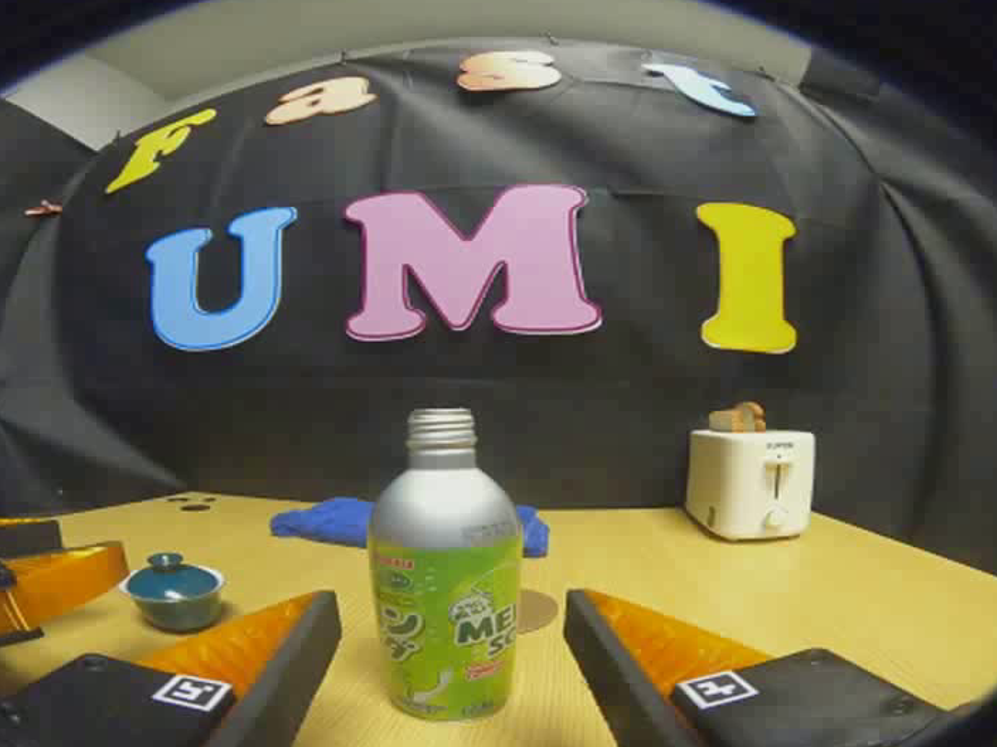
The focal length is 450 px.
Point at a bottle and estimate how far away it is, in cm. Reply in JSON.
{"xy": [444, 533], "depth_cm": 16.8}
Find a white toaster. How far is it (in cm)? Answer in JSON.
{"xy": [748, 467], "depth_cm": 43.6}
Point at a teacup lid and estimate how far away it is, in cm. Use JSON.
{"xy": [173, 580], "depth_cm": 27.8}
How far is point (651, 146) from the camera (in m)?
0.53
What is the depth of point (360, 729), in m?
0.19
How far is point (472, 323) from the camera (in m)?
0.63
